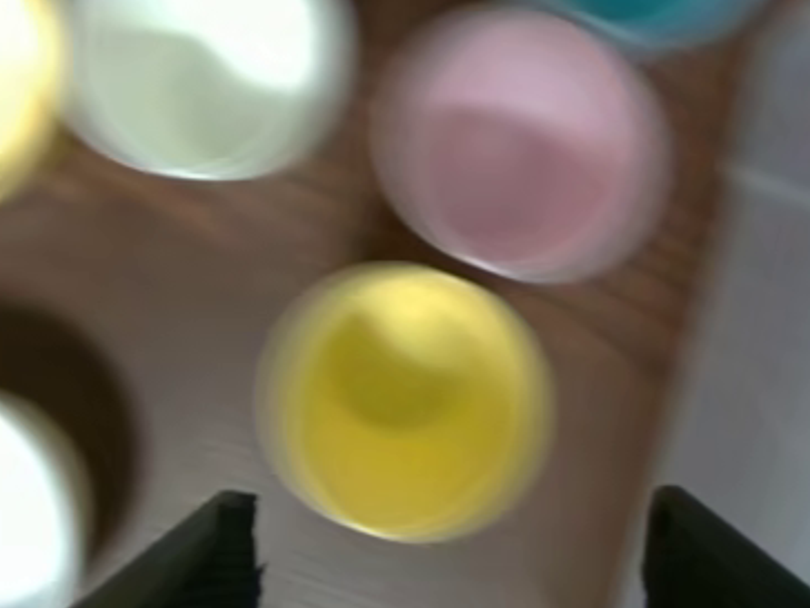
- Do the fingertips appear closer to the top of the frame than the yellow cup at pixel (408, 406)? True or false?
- False.
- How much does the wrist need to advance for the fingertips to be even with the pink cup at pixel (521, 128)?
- 152 millimeters in the pointing direction.
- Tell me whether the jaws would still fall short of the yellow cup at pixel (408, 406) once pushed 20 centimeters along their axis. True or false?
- False
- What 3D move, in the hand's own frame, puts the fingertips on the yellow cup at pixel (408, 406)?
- The gripper should go 9 millimeters left, 78 millimeters down and 131 millimeters forward.
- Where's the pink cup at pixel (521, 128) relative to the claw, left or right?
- For the pink cup at pixel (521, 128), it's right.
